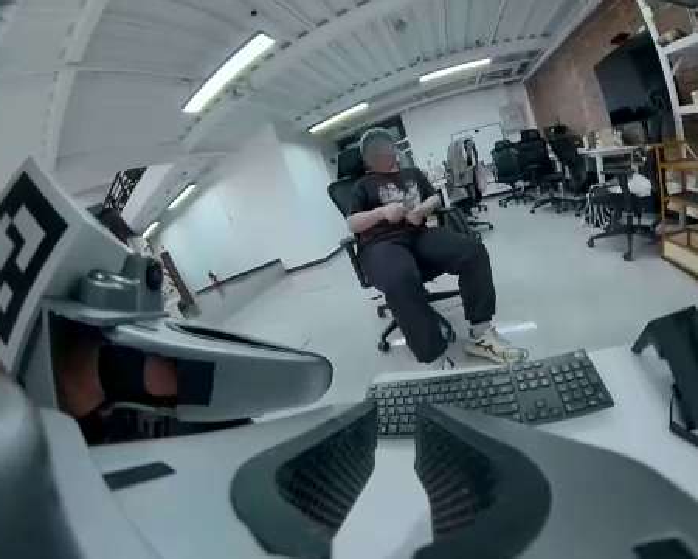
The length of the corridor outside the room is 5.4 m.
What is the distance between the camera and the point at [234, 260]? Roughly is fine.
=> 18 ft
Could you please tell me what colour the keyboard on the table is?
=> Black or dark grey
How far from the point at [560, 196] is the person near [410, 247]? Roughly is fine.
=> 11 ft
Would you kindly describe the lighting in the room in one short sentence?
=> The room is brightly lit by long ceiling lights.
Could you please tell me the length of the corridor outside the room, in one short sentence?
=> The corridor outside the room is 5.4 m long.
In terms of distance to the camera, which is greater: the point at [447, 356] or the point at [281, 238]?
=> the point at [281, 238]
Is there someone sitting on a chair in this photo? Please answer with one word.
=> Yes
